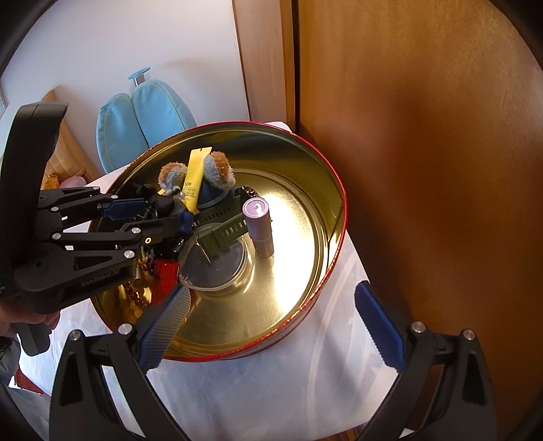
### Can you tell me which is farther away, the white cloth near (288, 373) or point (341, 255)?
point (341, 255)

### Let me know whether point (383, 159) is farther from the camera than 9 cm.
yes

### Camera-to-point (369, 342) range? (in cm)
16.3 cm

